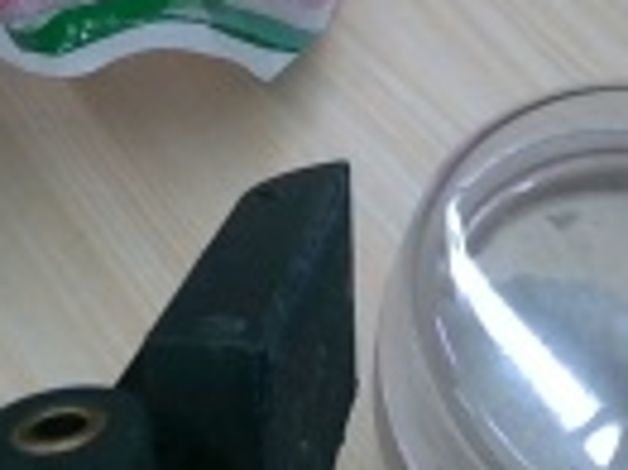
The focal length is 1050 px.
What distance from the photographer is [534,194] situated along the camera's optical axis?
6.38 inches

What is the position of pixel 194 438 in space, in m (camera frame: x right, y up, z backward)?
(-0.008, -0.014, -0.075)

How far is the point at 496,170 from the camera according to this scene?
0.162 meters

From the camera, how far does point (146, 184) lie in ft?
0.904

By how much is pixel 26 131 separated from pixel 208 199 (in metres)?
0.052

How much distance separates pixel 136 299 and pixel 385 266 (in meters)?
0.059

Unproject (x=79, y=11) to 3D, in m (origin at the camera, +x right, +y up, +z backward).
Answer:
(-0.051, 0.050, -0.243)

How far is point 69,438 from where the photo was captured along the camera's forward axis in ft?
0.232

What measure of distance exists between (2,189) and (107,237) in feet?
0.100

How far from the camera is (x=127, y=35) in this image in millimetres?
238

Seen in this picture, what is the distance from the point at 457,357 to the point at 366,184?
0.416 ft

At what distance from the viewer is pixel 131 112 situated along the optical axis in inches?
11.31

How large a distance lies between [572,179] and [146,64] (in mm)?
163

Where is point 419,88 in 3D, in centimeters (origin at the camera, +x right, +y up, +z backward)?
(3.0, 4.1, -28.7)

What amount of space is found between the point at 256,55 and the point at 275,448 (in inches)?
7.68

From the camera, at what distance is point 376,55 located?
295mm

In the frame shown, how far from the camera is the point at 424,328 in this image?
150 millimetres

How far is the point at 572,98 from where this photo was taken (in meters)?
0.167
